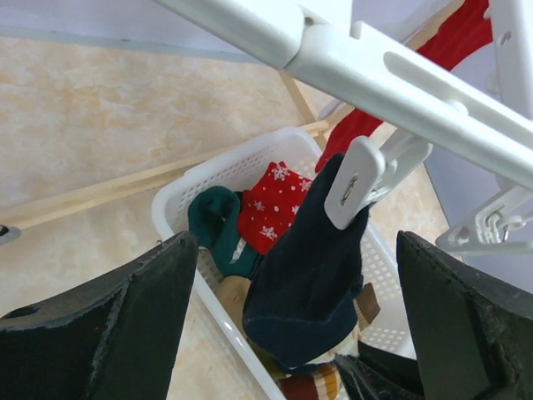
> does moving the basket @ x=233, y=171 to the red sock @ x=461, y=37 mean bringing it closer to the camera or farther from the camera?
closer
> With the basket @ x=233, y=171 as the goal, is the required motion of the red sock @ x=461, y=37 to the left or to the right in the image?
left
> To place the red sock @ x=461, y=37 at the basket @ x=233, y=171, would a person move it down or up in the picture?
down
